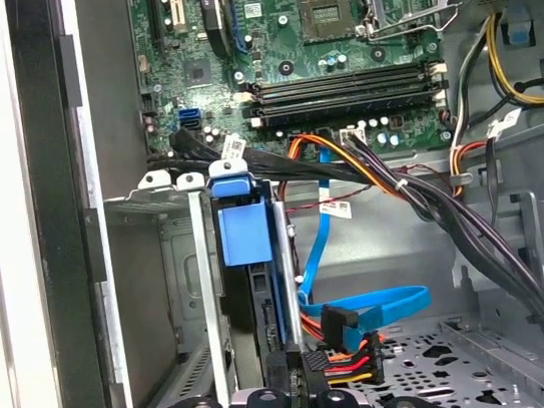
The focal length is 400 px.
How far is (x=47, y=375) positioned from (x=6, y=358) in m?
0.040

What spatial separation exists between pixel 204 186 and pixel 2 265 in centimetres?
26.8

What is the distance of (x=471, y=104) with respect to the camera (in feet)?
1.078

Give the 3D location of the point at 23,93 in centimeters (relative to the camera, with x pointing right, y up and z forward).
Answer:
(-10.5, 4.6, 16.7)

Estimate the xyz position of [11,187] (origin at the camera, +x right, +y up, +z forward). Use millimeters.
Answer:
(-228, 14, 344)

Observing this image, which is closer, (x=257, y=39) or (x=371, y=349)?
(x=371, y=349)

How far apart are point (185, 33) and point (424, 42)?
0.633 ft

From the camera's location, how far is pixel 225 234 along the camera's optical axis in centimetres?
17.9

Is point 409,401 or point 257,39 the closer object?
point 409,401

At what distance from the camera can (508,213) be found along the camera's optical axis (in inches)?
12.37

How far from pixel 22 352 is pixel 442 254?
0.372 m

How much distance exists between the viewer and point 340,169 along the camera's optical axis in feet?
0.888

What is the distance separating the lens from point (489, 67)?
326mm

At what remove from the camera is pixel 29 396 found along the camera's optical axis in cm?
33.6

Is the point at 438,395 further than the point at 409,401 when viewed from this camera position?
Yes

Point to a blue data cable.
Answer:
[372, 309]

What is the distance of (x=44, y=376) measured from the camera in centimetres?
33.7

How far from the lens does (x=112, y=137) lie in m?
0.238
